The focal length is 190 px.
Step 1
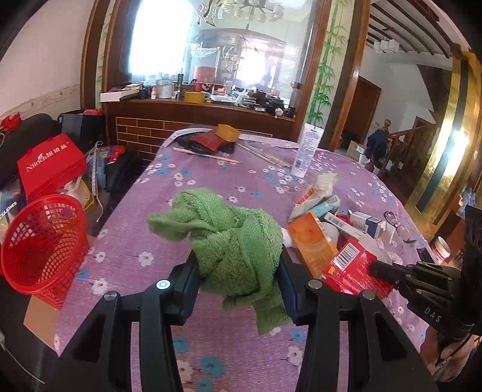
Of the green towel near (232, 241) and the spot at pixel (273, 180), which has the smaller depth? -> the green towel near (232, 241)
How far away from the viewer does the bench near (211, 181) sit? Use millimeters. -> 425 mm
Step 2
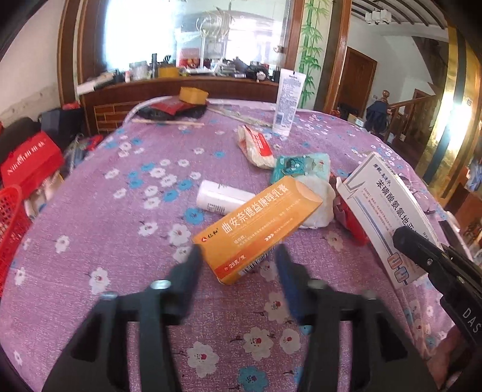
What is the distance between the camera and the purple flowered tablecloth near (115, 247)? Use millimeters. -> 150 mm
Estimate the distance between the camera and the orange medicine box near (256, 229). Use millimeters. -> 125 mm
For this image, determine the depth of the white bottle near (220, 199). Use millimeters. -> 177 mm
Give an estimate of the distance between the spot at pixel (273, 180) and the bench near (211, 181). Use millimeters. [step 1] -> 168 mm
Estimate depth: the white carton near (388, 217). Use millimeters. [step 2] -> 112 mm
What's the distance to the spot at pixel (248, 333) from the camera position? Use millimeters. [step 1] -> 177 mm
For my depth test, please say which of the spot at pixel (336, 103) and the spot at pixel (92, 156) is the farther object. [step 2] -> the spot at pixel (336, 103)
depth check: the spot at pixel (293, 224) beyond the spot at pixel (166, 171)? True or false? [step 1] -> false
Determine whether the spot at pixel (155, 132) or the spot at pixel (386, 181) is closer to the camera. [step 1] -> the spot at pixel (155, 132)
